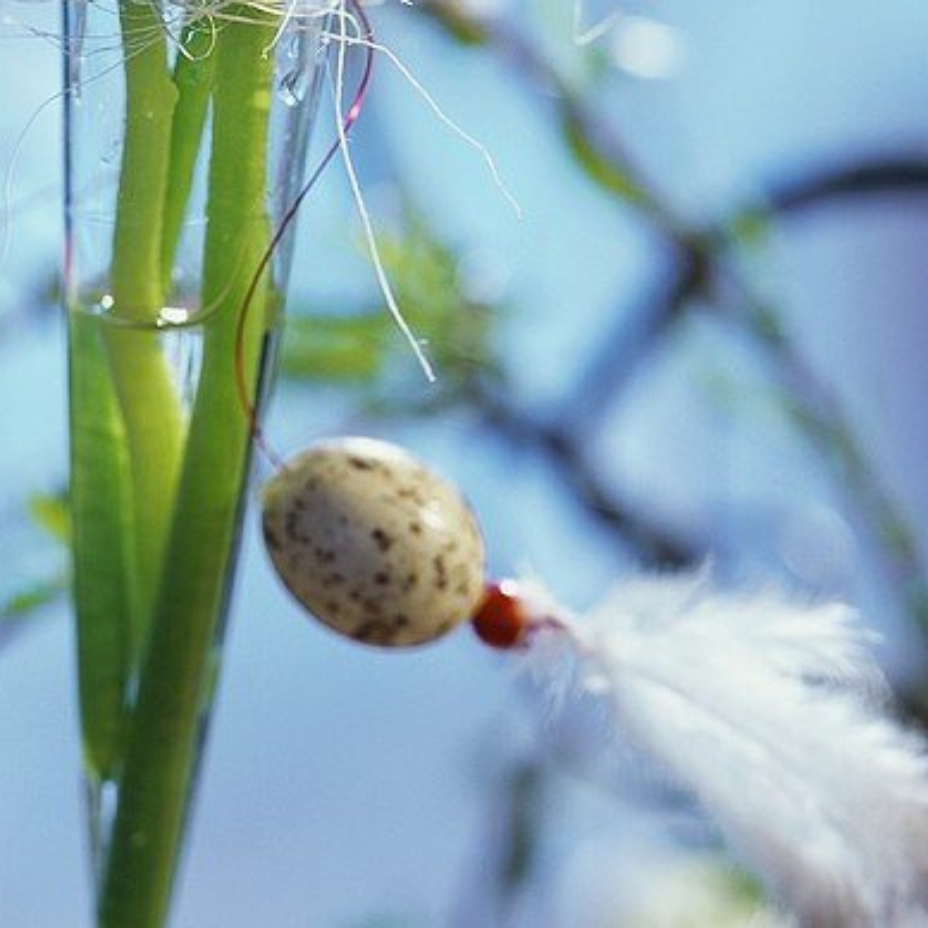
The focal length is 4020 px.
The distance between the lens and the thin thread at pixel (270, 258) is 19.4 in.
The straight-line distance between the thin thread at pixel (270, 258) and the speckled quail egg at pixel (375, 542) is 1.5 in.
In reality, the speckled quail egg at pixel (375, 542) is 0.9 in wide.
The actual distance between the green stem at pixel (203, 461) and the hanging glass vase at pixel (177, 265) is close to 1.0 in.
